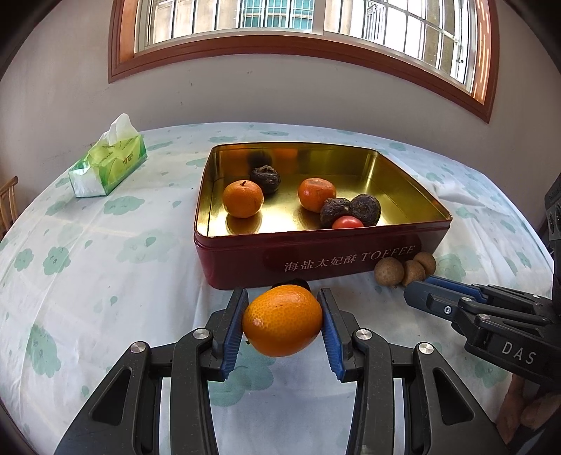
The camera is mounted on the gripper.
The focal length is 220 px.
How far away does the tissue pack at <108, 166> sit from the point where this was shot (mm)? 232 millimetres
Of the orange at <282, 320> and the red tin at <316, 259>, which lies nearer to the camera? the orange
Where along the depth axis is the tablecloth at <105, 280>, counting from the camera (mm)? 144 millimetres
How much distance separates the camera from pixel <422, 80> (mm)? 466 millimetres
how much further is pixel <398, 222> than pixel <343, 307> from the cam
(in mm) 84 millimetres
Can you tell if pixel <333, 354> is more than 200 millimetres away from the camera? Return a boolean. false
Could you check which is nearer to the camera, pixel <181, 313> or pixel <105, 263>? pixel <181, 313>
